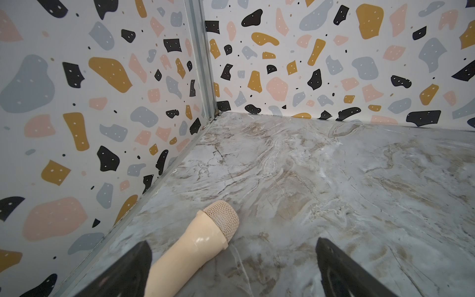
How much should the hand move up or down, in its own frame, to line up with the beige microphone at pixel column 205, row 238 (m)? down by 0.060
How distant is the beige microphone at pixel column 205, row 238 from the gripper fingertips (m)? 0.086
